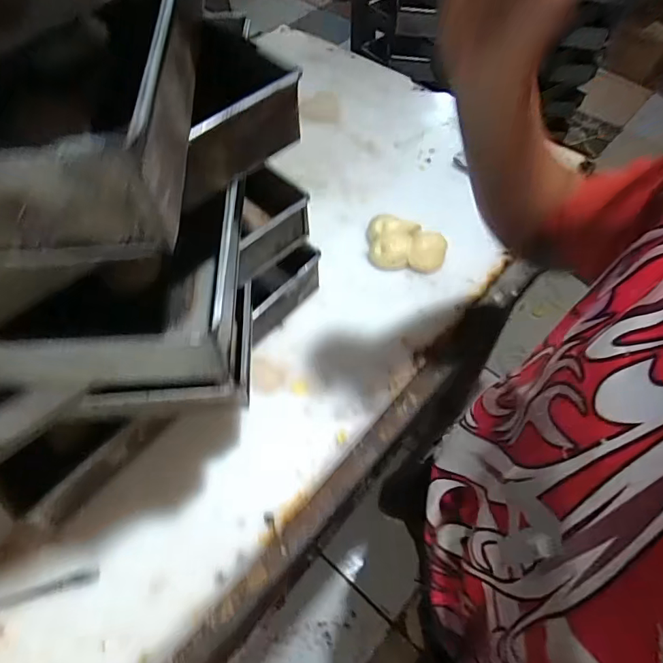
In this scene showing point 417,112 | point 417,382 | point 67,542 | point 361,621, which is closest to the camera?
point 67,542

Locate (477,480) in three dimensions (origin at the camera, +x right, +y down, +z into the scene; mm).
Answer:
(132, 135, 429)

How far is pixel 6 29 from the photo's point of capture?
8.53 inches

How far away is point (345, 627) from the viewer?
118.2cm

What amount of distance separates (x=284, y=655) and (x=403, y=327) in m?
0.97

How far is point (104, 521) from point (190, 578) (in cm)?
10.4

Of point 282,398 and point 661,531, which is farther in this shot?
point 282,398

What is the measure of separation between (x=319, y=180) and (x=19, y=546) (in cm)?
58.6

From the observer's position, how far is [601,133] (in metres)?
2.25

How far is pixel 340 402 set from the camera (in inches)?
21.30

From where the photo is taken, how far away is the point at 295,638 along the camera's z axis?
1.16 m

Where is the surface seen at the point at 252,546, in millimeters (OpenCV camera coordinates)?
(-78, 211, 465)

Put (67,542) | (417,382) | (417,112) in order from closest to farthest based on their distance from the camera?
(67,542), (417,382), (417,112)

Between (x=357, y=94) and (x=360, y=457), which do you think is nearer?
(x=360, y=457)

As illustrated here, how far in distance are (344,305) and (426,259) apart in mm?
129

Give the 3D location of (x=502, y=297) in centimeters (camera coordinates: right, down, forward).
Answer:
(22.9, -4.5, 63.5)

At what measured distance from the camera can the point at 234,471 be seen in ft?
1.64

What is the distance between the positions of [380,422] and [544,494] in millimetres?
259

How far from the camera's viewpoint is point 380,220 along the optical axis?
0.65 metres

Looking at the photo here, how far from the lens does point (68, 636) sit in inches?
16.64

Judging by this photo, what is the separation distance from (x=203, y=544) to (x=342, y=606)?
90.4cm

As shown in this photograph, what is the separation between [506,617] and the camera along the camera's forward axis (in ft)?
1.08

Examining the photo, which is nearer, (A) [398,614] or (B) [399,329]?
(B) [399,329]
